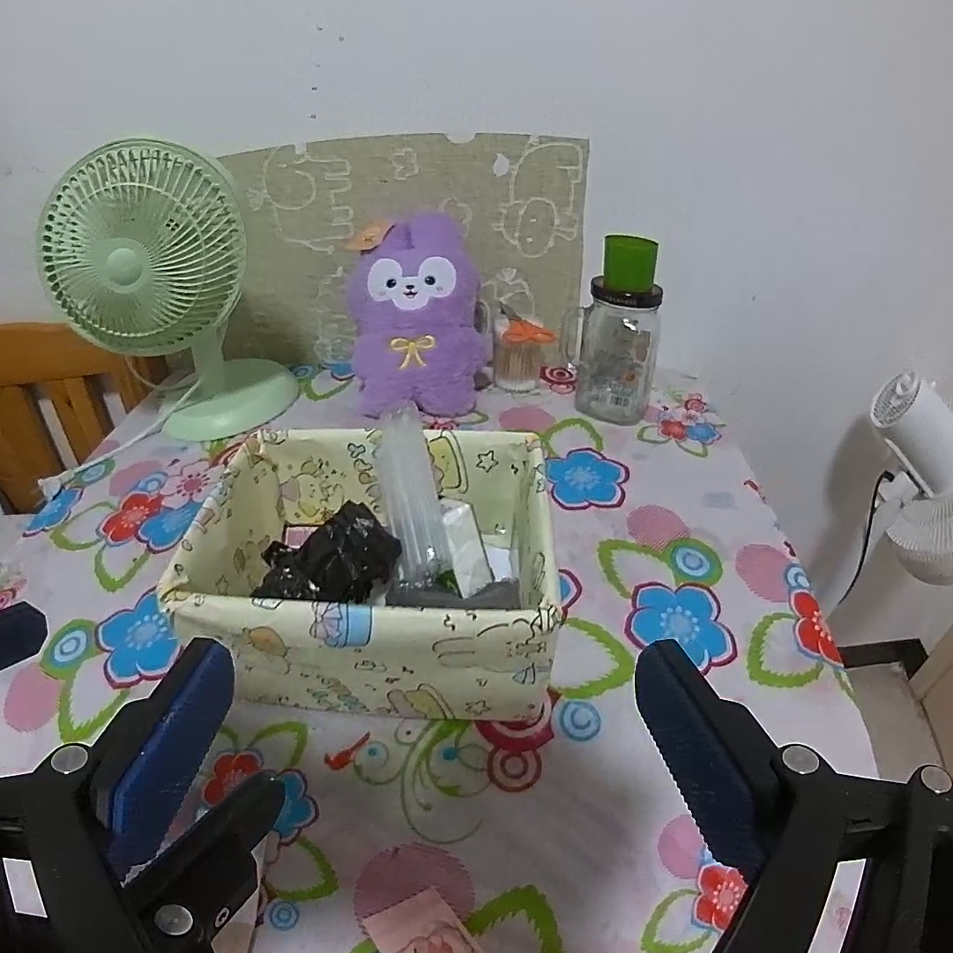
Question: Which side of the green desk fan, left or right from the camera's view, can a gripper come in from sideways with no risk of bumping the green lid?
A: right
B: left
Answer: B

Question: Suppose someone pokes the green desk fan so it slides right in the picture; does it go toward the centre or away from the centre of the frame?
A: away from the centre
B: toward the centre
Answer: B

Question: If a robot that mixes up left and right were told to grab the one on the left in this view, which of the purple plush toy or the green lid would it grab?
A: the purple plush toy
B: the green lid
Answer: B

